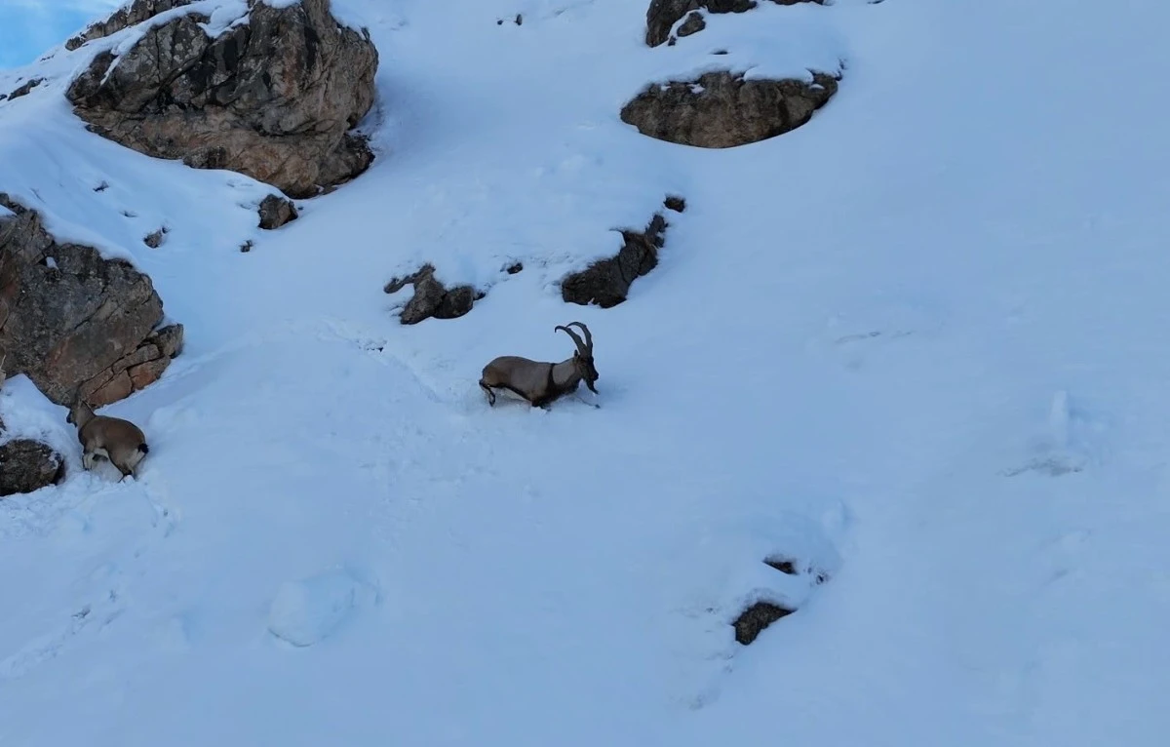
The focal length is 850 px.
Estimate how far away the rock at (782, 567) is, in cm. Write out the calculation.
Edges: (763, 561), (797, 571)
Physical size ≈ 31.0 cm
Apparent size = sqrt((797 - 763)^2 + (571 - 561)^2) = 35 px
Depth = focal length * physical size / apparent size = 850 * 31.0 / 35 = 752.9 cm
